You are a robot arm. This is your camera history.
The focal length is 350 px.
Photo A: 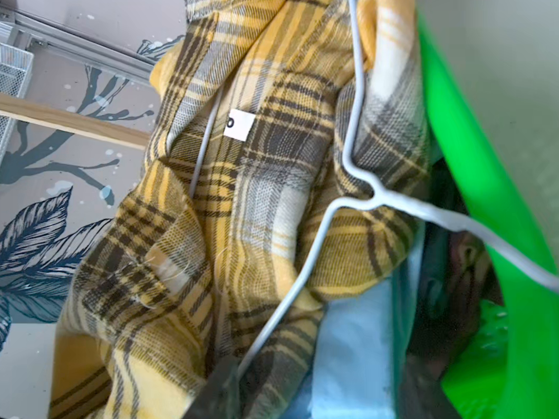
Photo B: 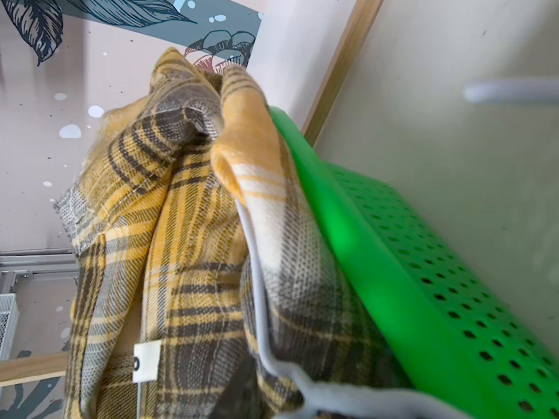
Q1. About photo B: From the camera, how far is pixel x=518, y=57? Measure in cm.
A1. 14.6 centimeters.

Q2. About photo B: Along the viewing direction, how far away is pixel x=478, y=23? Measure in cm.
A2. 16.4 centimeters.

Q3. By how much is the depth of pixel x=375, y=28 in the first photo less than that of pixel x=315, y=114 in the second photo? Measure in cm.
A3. 15.9 centimeters.

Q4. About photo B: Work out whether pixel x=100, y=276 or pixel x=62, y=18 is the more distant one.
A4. Pixel x=62, y=18.

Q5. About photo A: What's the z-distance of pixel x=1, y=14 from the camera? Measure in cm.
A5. 74.7 centimeters.

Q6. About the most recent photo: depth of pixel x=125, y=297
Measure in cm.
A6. 18.5 centimeters.

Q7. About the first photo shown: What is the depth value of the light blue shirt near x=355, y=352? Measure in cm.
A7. 15.7 centimeters.

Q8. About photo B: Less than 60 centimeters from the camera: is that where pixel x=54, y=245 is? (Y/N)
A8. N.

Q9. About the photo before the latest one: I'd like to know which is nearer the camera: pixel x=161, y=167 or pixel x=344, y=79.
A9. Pixel x=344, y=79.

